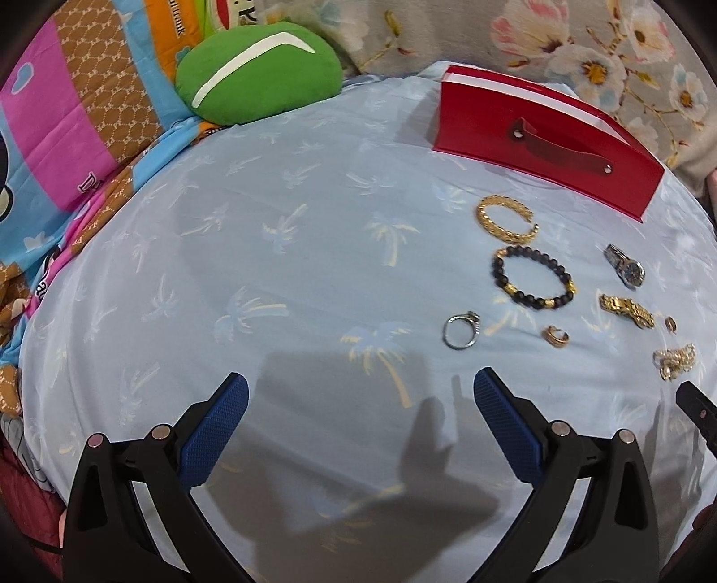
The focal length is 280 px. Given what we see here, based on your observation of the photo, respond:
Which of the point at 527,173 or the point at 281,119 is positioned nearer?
the point at 527,173

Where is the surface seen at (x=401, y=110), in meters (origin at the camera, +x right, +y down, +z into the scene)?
(0.074, -0.307, 0.394)

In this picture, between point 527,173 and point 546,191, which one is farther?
point 527,173

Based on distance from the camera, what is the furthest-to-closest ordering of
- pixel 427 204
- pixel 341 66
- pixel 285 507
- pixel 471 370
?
1. pixel 341 66
2. pixel 427 204
3. pixel 471 370
4. pixel 285 507

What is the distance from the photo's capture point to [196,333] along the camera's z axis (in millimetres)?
162

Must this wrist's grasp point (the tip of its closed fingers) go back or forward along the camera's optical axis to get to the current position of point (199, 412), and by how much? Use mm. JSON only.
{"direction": "back", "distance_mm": 55}

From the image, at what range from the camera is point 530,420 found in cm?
6.8

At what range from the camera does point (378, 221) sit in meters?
0.22

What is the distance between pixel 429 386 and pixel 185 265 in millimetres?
209

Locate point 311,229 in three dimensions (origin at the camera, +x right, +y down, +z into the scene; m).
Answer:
(-0.038, -0.049, 0.215)

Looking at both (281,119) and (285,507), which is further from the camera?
(281,119)

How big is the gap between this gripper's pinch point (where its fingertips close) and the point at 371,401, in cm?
2.3

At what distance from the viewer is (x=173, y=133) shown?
35.9 cm

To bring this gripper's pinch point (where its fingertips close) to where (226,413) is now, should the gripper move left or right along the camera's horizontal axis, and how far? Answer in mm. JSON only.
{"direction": "left", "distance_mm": 49}

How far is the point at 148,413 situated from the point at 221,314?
0.290ft

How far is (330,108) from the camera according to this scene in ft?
1.34

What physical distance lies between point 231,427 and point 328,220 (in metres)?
0.17

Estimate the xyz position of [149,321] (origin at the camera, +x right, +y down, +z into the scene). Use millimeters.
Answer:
(-164, 24, 170)

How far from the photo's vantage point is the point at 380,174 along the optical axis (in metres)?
0.26

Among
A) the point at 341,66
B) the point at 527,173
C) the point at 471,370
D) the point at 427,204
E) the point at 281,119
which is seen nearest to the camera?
the point at 471,370

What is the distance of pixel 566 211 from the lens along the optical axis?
224 millimetres

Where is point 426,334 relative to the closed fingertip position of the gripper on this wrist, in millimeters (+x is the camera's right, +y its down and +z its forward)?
(40, -10, 24)

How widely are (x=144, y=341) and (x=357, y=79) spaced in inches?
26.85

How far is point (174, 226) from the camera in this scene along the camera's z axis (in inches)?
9.43

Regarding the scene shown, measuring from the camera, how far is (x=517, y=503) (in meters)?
0.09

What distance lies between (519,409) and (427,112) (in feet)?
1.55

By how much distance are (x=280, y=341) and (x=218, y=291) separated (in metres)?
0.07
